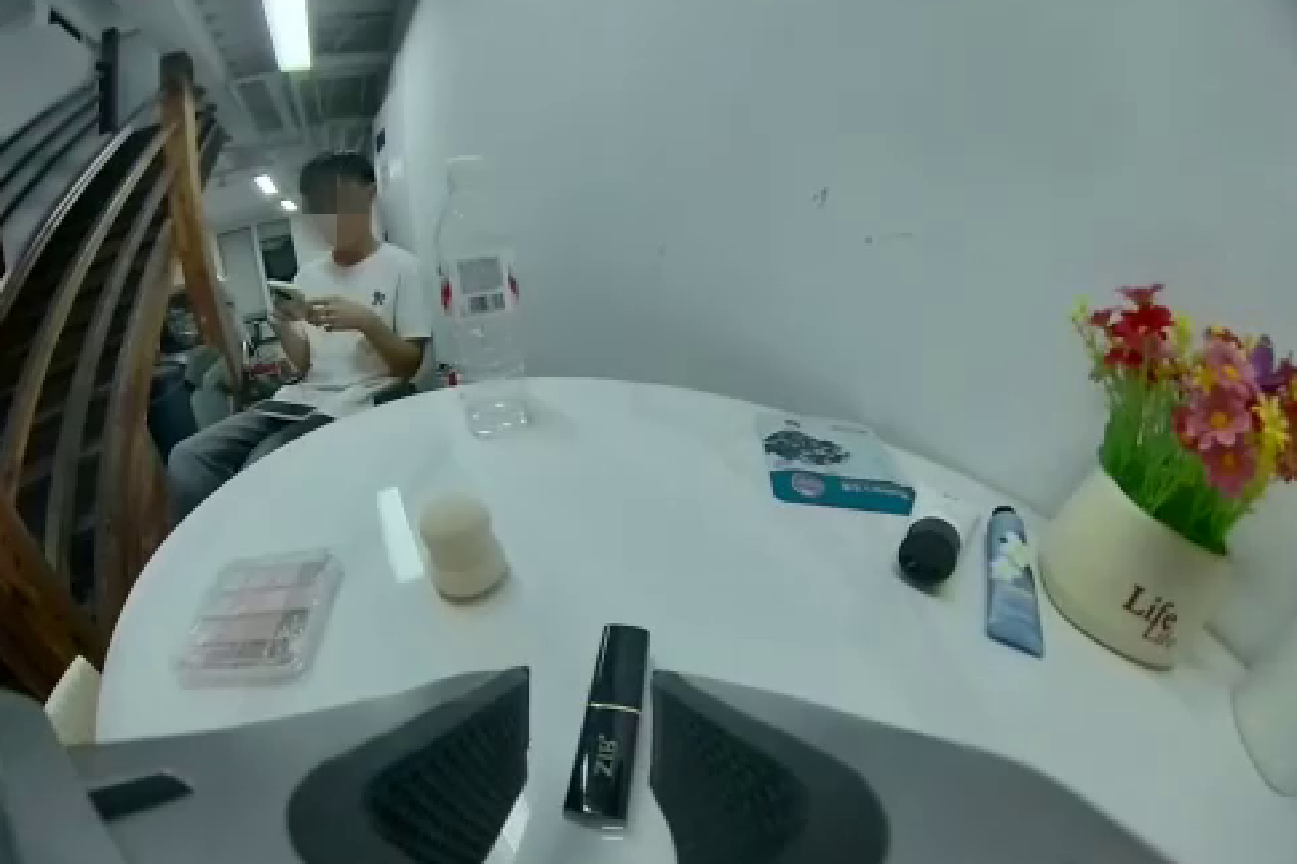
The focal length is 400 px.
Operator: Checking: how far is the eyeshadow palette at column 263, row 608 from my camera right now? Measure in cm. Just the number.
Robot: 18.1
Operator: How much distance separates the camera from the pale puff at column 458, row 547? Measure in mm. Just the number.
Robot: 182
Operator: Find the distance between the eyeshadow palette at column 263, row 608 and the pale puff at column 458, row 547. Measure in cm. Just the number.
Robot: 12.6
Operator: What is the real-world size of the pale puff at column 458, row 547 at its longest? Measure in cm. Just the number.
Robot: 5.6
